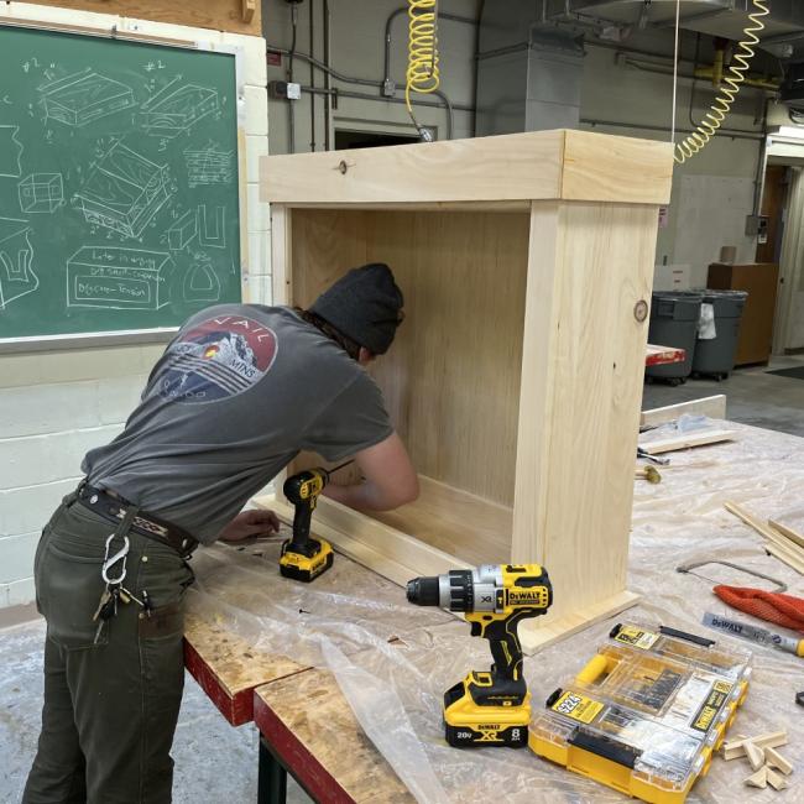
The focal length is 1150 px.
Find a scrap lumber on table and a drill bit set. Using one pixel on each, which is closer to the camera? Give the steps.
Scrap lumber on table: pixel (688, 440), depth ≈ 305.7 cm
Drill bit set: pixel (643, 713), depth ≈ 156.7 cm
Depths: 156.7 < 305.7
Answer: drill bit set
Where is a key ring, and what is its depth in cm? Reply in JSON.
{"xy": [114, 560], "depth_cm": 180.0}
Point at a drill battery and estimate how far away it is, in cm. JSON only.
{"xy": [484, 718], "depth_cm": 154.7}
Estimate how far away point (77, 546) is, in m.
1.838
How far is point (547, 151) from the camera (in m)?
1.628
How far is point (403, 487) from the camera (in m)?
2.052
